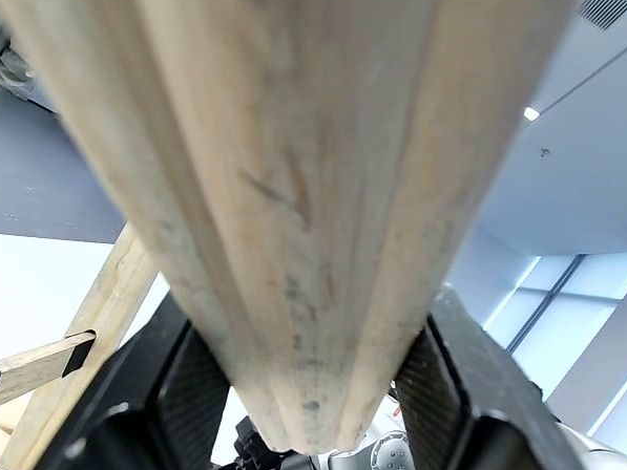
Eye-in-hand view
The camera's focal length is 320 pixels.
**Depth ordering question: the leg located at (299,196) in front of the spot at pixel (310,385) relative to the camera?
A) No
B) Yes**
B

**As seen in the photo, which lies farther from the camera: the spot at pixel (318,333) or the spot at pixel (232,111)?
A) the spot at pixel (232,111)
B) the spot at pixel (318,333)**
B

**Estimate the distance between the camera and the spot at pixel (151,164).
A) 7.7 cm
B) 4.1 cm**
B

